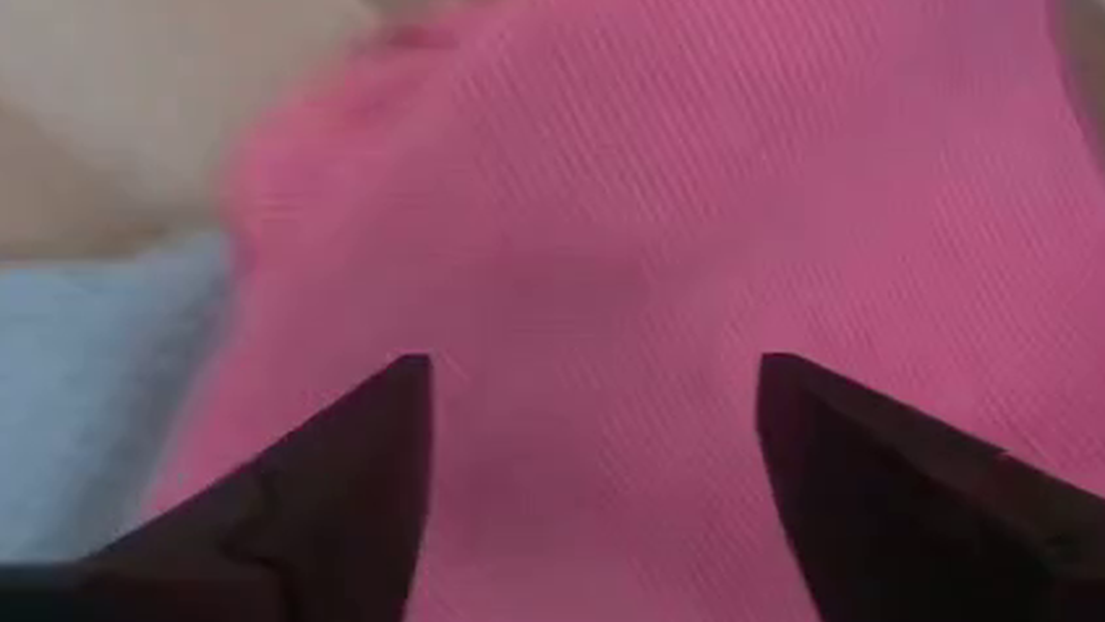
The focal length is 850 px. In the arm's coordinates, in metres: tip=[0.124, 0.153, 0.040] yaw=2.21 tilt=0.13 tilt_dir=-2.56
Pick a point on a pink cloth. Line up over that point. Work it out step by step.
Pink cloth: at (730, 152)
Going straight down, the gripper lands at: (581, 320)
Error right in the image ~ 0.023 m
Error up in the image ~ 0.026 m
Image right, in the arm's axes = (cos(yaw), sin(yaw)) = (cos(2.21), sin(2.21)) = (-0.597, 0.803)
Image up, in the arm's axes = (-sin(yaw), cos(yaw)) = (-0.803, -0.597)
Move = error right * image right + error up * image up = 0.023 * (-0.597, 0.803) + 0.026 * (-0.803, -0.597) = (-0.035, 0.003) m
New position = tip + move = (0.124, 0.153) + (-0.035, 0.003) = (0.089, 0.156) m
Length of the move = sqrt((-0.035)**2 + 0.003**2) = 0.035 m
Lined up already (within 0.02 m)? 0.035 >= 0.02, so no
